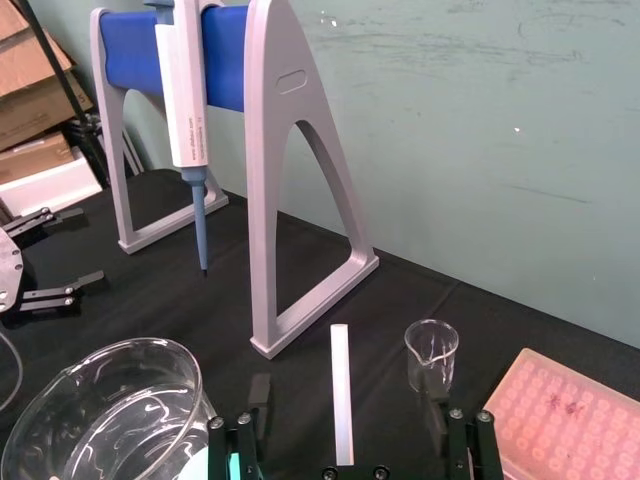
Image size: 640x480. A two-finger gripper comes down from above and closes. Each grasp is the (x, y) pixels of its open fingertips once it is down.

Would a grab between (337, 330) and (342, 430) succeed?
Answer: No

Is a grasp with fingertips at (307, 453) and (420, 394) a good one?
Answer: No

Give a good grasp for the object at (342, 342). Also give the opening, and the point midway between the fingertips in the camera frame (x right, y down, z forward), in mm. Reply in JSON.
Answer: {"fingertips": [[298, 386], [392, 384]], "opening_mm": 42, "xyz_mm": [9, 62, 175]}

